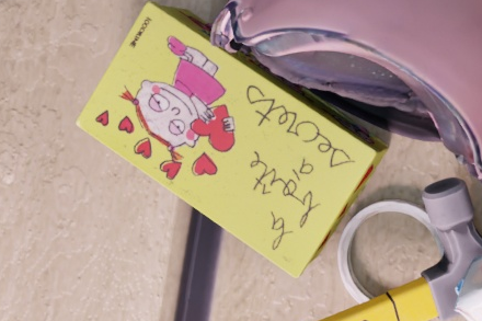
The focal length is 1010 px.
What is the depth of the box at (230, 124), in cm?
81.0
